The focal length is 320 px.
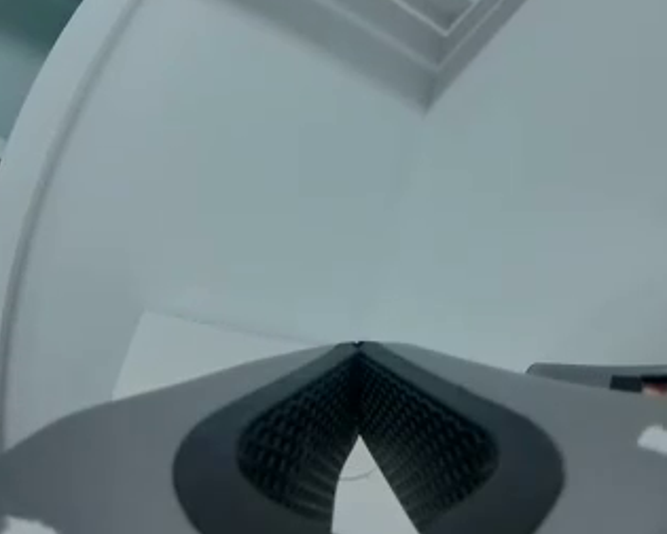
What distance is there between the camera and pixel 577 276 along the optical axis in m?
0.47

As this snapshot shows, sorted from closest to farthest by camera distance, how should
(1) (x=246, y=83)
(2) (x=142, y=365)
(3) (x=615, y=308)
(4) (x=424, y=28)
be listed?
(3) (x=615, y=308) → (2) (x=142, y=365) → (1) (x=246, y=83) → (4) (x=424, y=28)

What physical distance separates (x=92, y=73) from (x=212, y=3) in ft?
1.19

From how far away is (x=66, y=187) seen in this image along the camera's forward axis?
0.63 metres

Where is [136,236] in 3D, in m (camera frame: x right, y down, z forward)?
(-0.471, -0.057, 0.713)

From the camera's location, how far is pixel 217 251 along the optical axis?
796 millimetres

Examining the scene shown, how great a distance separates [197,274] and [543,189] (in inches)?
32.12

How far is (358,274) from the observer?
0.97 metres

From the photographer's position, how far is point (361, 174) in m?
0.91

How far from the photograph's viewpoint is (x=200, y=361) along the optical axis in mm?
612

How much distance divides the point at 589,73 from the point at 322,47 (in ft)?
2.34

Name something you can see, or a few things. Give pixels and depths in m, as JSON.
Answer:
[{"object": "tabletop", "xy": [187, 344], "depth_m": 0.662}]

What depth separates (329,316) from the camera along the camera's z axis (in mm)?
952

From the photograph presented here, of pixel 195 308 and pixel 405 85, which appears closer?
pixel 195 308

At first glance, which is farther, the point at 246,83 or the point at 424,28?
the point at 424,28

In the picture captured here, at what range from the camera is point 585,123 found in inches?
18.82

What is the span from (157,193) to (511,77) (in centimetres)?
96.2

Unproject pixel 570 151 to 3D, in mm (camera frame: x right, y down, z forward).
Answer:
(473, -211, 506)
